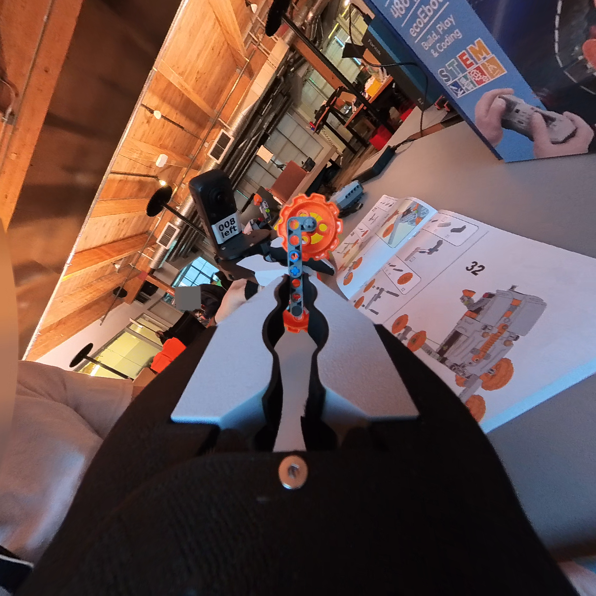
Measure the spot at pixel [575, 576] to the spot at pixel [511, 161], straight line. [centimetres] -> roughly 24.0 centimeters
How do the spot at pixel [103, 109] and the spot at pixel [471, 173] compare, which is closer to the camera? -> the spot at pixel [471, 173]
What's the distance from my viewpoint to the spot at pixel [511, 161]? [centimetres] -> roughly 19.6 centimeters
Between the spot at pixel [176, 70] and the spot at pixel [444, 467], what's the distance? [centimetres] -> roughly 597.2 centimeters
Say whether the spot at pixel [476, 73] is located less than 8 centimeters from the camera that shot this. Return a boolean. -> false
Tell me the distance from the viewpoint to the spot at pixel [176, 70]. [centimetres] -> roughly 416.0 centimeters
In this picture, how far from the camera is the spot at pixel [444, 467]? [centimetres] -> roughly 5.4 centimeters
